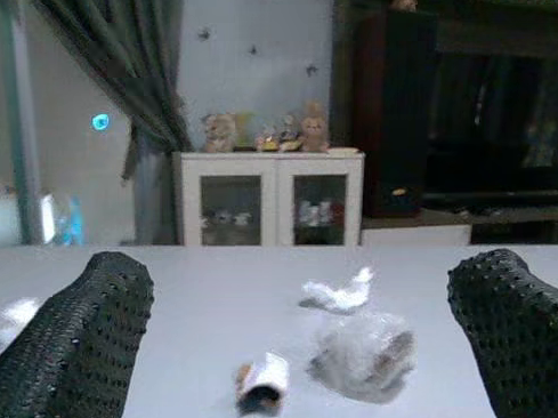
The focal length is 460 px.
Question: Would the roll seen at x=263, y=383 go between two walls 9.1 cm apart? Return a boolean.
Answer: true

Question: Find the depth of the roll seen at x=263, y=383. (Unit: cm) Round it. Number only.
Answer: 38

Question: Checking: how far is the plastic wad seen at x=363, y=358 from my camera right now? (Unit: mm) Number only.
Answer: 393

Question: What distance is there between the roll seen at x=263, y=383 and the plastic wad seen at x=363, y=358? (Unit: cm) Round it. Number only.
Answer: 9

